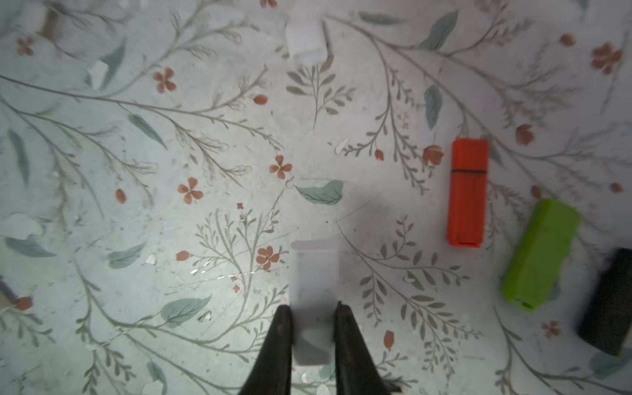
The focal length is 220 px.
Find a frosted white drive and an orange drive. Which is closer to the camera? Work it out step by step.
Frosted white drive: at (312, 273), depth ~ 8.8 cm
Orange drive: at (467, 193), depth ~ 12.0 cm
Compare the depths: 8.8 < 12.0
Answer: frosted white drive
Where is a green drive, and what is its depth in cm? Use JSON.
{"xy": [540, 254], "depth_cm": 11.8}
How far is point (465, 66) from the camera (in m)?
0.127
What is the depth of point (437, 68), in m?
0.127
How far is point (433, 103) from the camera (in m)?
0.127
